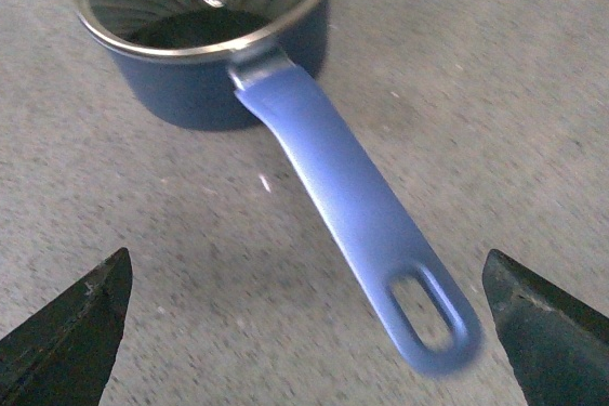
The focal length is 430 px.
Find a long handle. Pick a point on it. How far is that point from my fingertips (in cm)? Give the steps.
Where the fingertips would meet: pixel (297, 261), depth ~ 10.0 cm
Long handle: pixel (384, 246), depth ~ 16.0 cm
Forward = object depth - fingertip depth = 16.0 - 10.0 = 6.0 cm
Right of the fingertips ~ 3.7 cm
Down from the fingertips ~ 0.8 cm
Distance = sqrt(forward**2 + right**2 + down**2) = sqrt(6.0**2 + 3.7**2 + 0.8**2) = 7.1 cm
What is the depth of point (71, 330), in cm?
7.4
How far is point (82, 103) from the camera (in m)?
0.34
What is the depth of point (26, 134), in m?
0.33
